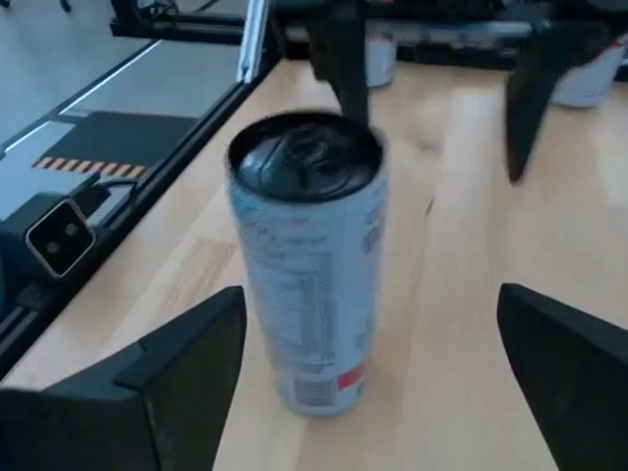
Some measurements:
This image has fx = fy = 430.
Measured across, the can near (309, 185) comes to 0.052 meters.
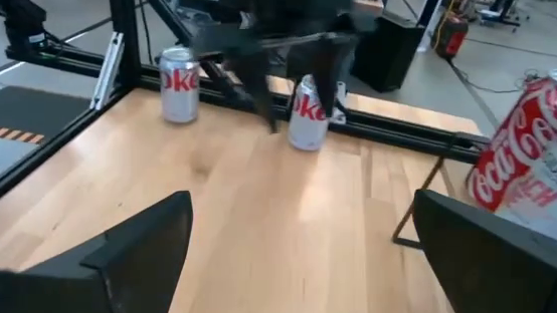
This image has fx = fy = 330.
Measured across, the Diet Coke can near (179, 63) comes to 0.061 meters.
